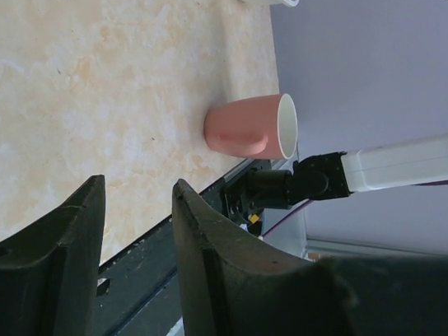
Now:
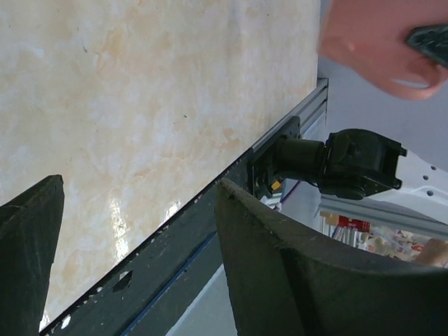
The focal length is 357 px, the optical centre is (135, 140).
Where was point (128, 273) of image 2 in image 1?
[106, 280]
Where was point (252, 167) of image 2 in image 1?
[225, 195]
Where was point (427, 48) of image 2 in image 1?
moved
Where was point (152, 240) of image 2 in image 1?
[129, 252]
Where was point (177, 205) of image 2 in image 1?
[152, 221]
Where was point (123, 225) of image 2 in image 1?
hidden
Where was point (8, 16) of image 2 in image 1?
out of view
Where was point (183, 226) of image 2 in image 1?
[159, 243]
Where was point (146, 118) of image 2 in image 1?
[115, 135]
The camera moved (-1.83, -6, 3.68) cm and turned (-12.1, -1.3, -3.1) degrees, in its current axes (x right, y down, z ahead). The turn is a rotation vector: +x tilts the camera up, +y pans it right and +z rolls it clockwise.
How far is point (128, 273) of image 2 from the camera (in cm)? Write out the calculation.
Match in image 1: (106, 280)
Lens distortion: small
Without the rotation = (106, 280) rotated by (12.1, 1.3, 3.1) degrees = (110, 197)
Parallax in y = 197 - 273 = -76 px
Pixels from centre = 197 - 140 = 57 px
Depth = (focal length · move down - pixels from centre · move ahead) / parallax = (357 · (-6) - 57 · 3.68) / (-76) = (-2142 - 209.76) / (-76) = -2351.76 / (-76) = 30.9 cm
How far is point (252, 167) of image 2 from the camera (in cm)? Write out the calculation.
Match in image 1: (225, 195)
Lens distortion: small
Without the rotation = (225, 195) rotated by (12.1, 1.3, 3.1) degrees = (232, 124)
Parallax in y = 124 - 167 = -43 px
Pixels from centre = 124 - 140 = -16 px
Depth = (focal length · move down - pixels from centre · move ahead) / parallax = (357 · (-6) - (-16) · 3.68) / (-43) = (-2142 - (-58.88)) / (-43) = -2083.12 / (-43) = 48.4 cm
